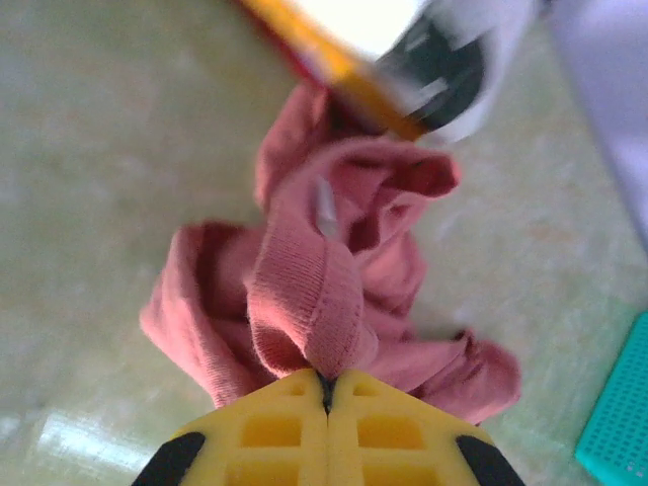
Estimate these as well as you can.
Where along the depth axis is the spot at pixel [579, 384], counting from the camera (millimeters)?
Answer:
597
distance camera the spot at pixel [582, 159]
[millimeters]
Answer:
509
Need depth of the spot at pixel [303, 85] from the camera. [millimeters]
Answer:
282
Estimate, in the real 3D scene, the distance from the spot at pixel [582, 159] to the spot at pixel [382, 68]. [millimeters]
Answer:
429
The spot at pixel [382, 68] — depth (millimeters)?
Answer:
206
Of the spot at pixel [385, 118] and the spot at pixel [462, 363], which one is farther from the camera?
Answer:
spot at pixel [462, 363]
